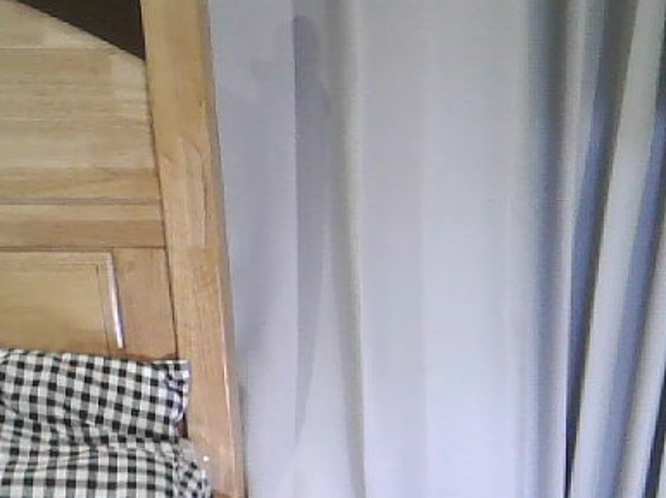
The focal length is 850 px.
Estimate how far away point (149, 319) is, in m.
1.048
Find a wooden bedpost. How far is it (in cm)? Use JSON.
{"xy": [176, 9], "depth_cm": 90.8}
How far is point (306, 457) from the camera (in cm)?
119.1
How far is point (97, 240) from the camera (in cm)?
101.1
